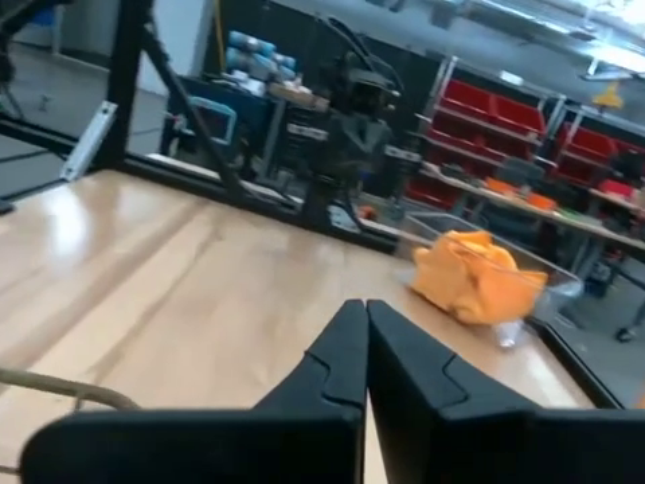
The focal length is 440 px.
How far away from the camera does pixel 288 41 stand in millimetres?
3583

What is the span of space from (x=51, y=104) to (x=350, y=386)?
4.719 meters

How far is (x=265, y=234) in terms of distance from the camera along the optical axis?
67.0cm

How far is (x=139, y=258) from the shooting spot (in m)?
0.484

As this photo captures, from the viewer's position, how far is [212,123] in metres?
2.614

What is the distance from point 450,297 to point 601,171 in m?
4.428

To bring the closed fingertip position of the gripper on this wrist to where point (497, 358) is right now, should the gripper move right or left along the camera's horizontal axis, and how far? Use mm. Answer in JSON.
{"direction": "right", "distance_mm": 201}

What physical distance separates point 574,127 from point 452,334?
4.543m

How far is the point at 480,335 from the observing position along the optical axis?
1.870 ft

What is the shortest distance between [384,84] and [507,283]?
293mm

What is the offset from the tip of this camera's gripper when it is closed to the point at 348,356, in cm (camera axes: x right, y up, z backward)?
(-0.7, -0.1, 3.4)

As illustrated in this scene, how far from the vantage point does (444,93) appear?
4259mm

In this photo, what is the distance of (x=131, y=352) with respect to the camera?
0.343 meters

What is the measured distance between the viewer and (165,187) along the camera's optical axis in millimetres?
735

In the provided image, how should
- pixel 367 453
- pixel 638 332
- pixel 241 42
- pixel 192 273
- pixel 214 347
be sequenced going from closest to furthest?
pixel 367 453, pixel 214 347, pixel 192 273, pixel 241 42, pixel 638 332

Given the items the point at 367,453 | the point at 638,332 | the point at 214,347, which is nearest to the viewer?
the point at 367,453

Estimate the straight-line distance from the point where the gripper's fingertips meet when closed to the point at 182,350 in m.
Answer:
0.295

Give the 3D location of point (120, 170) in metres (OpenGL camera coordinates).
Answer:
(-0.342, 0.121, -0.736)

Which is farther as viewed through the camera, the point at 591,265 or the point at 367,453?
the point at 591,265

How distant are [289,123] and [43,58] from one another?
6.488m

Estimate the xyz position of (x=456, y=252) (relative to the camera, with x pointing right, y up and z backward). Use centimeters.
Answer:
(18.0, -1.4, -58.5)

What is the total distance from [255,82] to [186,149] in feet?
2.031

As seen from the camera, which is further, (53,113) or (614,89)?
(614,89)

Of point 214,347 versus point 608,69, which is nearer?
point 214,347

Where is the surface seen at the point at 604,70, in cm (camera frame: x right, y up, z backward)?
(285.2, 173.6, -436.2)

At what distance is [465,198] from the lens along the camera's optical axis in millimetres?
3387

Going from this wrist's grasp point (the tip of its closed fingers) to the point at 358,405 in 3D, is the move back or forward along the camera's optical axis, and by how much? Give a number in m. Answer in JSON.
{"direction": "back", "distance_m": 0.050}
